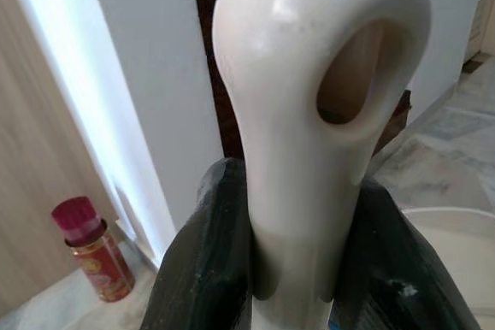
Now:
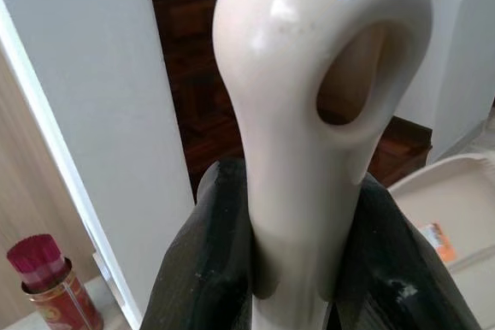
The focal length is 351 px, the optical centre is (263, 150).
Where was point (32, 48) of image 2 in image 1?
[109, 12]
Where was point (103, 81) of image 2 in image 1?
[157, 40]
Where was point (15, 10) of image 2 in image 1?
out of view
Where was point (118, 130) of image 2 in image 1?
[167, 81]
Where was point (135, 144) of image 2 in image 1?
[179, 93]
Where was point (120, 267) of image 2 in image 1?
[168, 202]
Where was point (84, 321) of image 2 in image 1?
[120, 273]
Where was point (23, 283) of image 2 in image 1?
[66, 240]
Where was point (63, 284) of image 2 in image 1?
[102, 238]
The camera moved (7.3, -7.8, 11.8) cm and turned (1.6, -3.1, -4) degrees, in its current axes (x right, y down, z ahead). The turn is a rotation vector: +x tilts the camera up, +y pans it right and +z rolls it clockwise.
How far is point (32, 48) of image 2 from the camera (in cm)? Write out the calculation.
In image 1: (109, 12)
Lens distortion: small
Without the rotation = (109, 12) rotated by (-1.6, 3.1, 4) degrees = (142, 17)
Shift in x = 142 − 32 = 110 px
Pixels from centre = 142 − 263 = -121 px
Depth = (focal length × move right − pixels from centre × move ahead) ÷ shift = (351 × 7.3 − (-121) × 11.8) ÷ 110 = (2562.3 − (-1427.8)) ÷ 110 = 3990.1 ÷ 110 = 36.3 cm
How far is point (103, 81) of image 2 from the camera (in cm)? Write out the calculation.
In image 1: (157, 40)
Lens distortion: small
Without the rotation = (157, 40) rotated by (-1.6, 3.1, 4) degrees = (186, 46)
Shift in x = 186 − 103 = 83 px
Pixels from centre = 186 − 263 = -77 px
Depth = (focal length × move right − pixels from centre × move ahead) ÷ shift = (351 × 7.3 − (-77) × 11.8) ÷ 83 = (2562.3 − (-908.6)) ÷ 83 = 3470.9 ÷ 83 = 41.8 cm
